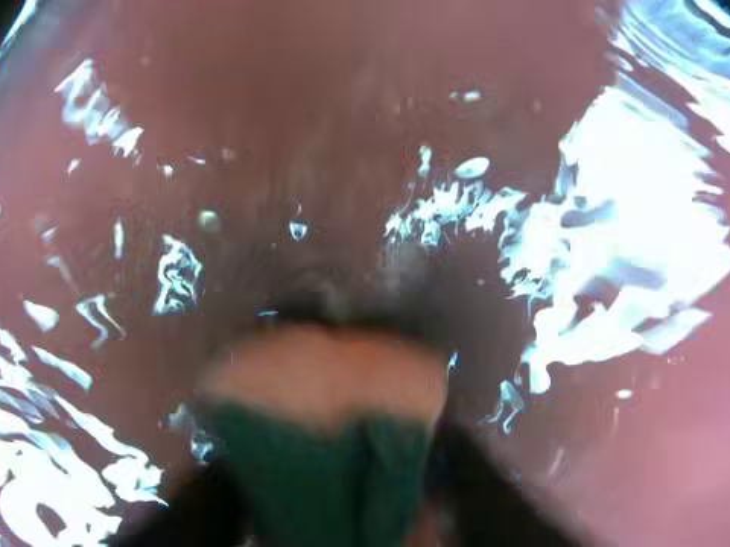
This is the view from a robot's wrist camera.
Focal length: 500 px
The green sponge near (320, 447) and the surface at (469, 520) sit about 0.9 inches from each other.
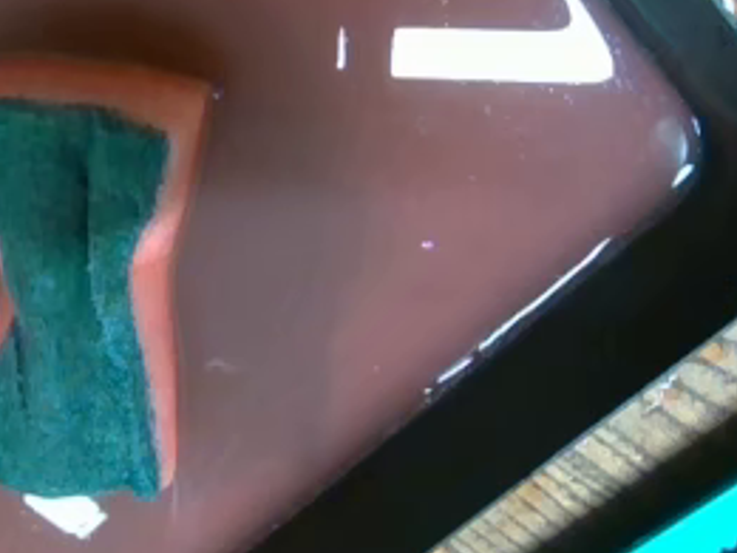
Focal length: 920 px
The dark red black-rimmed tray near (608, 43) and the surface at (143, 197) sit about 4.1 inches from each other.
